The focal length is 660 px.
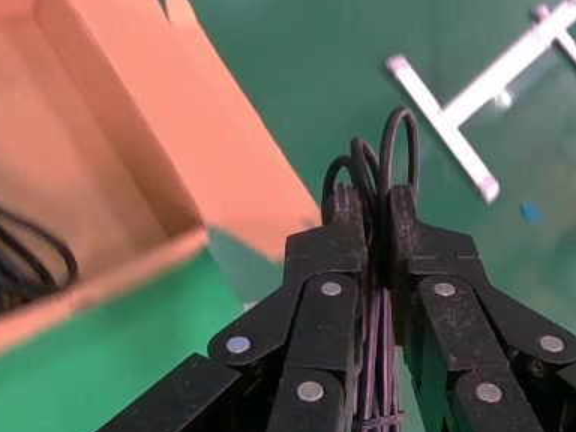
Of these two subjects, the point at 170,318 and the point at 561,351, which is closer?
the point at 561,351

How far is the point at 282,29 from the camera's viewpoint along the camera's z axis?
1730 mm

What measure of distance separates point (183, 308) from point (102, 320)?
59 mm

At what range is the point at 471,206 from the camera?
1.666 meters

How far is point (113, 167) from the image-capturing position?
0.498 metres

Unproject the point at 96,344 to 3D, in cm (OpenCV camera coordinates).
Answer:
(-12.5, 8.4, 44.1)

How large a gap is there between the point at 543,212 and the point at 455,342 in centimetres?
184.4

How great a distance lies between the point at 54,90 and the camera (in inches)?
19.89

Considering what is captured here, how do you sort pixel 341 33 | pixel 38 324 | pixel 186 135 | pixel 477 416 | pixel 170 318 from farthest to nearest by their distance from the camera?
pixel 341 33 > pixel 186 135 > pixel 170 318 > pixel 38 324 > pixel 477 416

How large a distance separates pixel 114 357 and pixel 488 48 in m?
2.022

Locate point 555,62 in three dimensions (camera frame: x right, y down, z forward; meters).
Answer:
(0.954, -0.548, 2.251)

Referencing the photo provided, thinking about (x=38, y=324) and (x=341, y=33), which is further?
(x=341, y=33)

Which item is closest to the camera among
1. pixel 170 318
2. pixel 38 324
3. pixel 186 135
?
pixel 38 324

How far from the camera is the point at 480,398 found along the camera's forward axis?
3.44 inches

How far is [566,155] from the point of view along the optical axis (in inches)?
78.61

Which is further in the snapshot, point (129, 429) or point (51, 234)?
point (51, 234)

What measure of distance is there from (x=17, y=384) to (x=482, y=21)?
2.156 m

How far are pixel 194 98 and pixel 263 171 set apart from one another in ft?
0.309

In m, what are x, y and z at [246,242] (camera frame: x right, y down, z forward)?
(-0.033, 0.022, 0.551)

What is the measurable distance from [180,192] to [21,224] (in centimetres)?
10.5

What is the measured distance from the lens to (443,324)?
10.4 centimetres

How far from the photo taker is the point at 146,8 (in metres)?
0.615

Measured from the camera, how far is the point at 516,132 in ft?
6.336
